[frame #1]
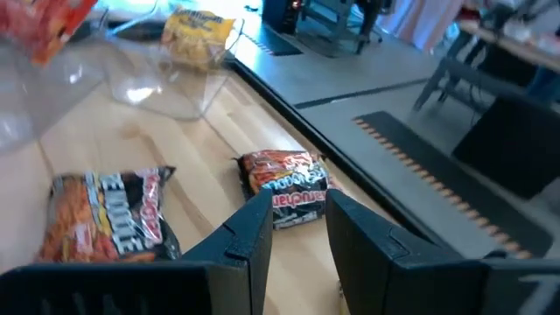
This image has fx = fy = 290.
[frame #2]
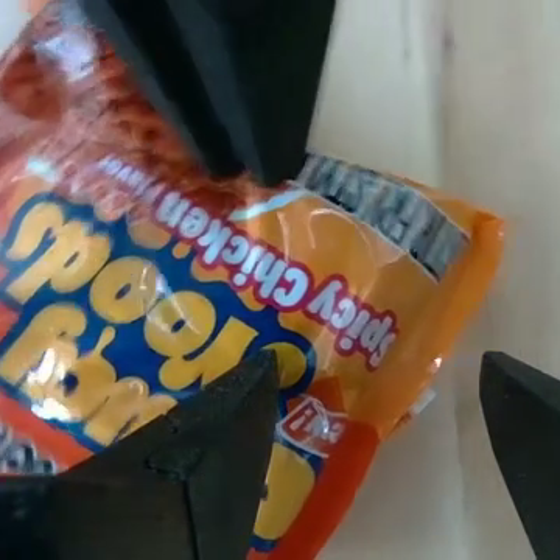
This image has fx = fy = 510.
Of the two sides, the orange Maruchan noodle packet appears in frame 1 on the left.
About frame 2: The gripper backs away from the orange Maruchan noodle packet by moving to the right.
